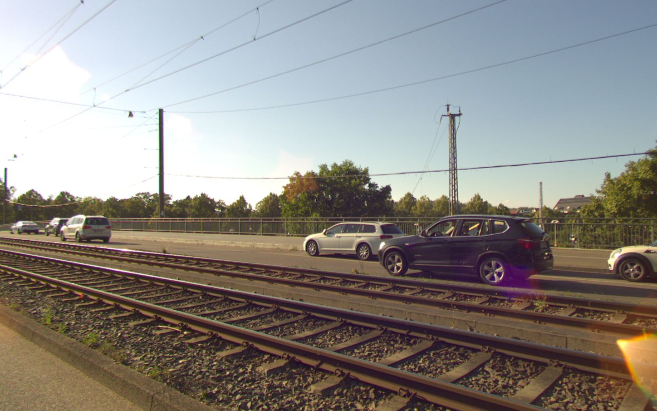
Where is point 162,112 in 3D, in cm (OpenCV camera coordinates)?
(-1568, -852, 4344)

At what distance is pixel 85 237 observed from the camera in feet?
93.6

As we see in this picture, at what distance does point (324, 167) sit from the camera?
36.9 metres

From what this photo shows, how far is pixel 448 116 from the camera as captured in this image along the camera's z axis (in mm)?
40519

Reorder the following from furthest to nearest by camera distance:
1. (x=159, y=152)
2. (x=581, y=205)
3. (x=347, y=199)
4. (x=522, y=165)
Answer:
(x=159, y=152)
(x=347, y=199)
(x=581, y=205)
(x=522, y=165)

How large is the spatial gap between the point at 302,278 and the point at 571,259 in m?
5.88

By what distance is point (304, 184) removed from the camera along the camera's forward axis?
35652 mm

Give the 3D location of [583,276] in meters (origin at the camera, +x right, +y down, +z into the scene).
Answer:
(5.41, 1.46, 9.39)

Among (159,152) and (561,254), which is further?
(159,152)

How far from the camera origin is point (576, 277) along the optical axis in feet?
30.7

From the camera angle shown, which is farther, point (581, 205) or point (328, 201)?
point (328, 201)

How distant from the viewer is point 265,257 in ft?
60.1

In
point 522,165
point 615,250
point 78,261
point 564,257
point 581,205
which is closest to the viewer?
point 564,257

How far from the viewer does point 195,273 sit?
11.3m

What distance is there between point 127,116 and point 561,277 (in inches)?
1042

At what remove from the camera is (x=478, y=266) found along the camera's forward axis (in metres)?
10.7

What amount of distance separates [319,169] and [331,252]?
752 inches

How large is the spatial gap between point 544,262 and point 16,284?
36.9 feet

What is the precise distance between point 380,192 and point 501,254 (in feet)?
79.1

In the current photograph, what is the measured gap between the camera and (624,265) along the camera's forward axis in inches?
455

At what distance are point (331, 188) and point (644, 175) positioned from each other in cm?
2057

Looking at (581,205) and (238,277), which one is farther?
(581,205)

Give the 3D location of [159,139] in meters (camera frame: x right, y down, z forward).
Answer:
(-15.85, -6.08, 43.26)
